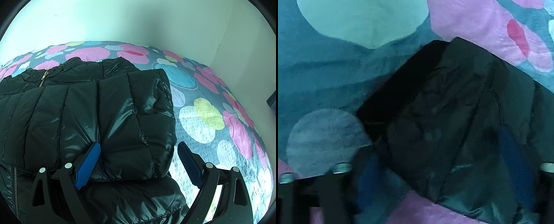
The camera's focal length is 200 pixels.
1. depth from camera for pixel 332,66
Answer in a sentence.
It's roughly 11.2 cm from the lens.
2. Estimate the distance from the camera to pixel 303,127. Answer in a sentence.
Its depth is about 10.0 cm.
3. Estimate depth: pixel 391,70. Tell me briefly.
About 12.6 cm from the camera.
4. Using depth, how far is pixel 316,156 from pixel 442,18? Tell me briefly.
Around 14.2 cm.
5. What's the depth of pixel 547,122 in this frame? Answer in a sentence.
I'd estimate 13.5 cm.
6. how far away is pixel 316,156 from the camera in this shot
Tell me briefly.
9.9 cm.
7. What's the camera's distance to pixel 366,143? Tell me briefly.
Maybe 11.0 cm.
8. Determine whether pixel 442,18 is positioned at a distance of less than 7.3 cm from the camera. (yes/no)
No.
